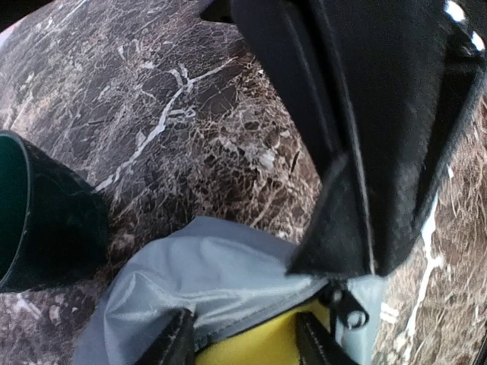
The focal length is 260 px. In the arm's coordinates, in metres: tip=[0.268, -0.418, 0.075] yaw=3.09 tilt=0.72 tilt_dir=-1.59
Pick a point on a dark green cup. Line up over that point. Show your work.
Dark green cup: pixel (53, 214)
Where the gripper would land: (243, 321)
Gap right in the image ≈ -0.090 m
Gap up in the image ≈ 0.042 m
Image right, in the arm's axes = (cos(yaw), sin(yaw)) = (cos(3.09), sin(3.09)) = (-0.999, 0.052)
Image up, in the arm's axes = (-sin(yaw), cos(yaw)) = (-0.052, -0.999)
Move = gap right * image right + gap up * image up = -0.090 * (-0.999, 0.052) + 0.042 * (-0.052, -0.999) = (0.088, -0.047) m
Goal = tip + move = (0.268, -0.418) + (0.088, -0.047) = (0.356, -0.465) m
Distance to move = sqrt(0.088^2 + (-0.047)^2) = 0.100 m
Lined up already (within 0.02 m)? 0.100 >= 0.02, so no
